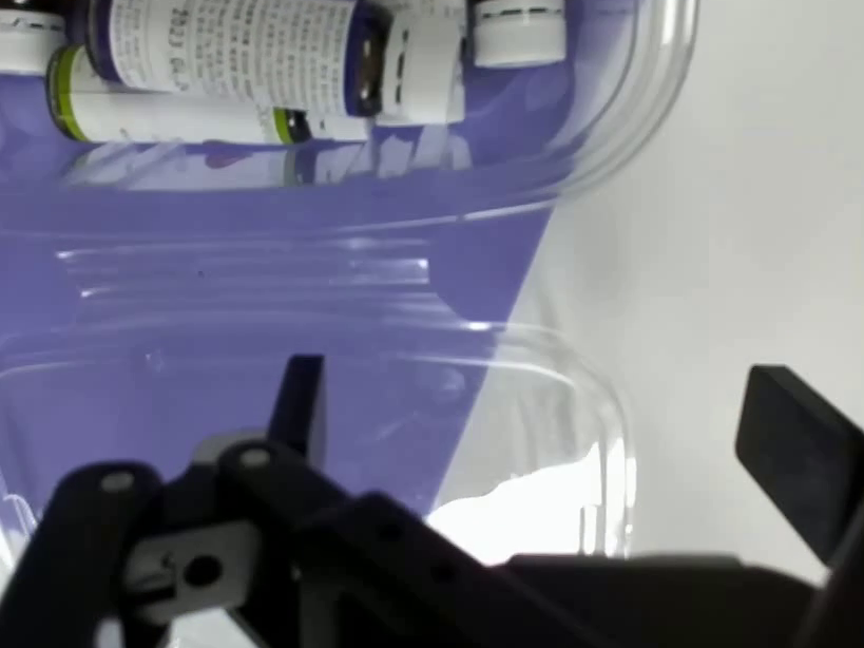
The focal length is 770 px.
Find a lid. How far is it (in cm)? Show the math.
Pixel: (521, 20)
Edge pixels: (473, 33), (566, 29)
Size in the image = sqrt((566 - 473)^2 + (33 - 29)^2) = 93 px
True size: about 2.2 cm
Distance = focal length * true size / size in the image = 770 * 2.2 / 93 = 18.2 cm
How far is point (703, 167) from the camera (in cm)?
20.2
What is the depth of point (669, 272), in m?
0.209
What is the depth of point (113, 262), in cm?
22.4
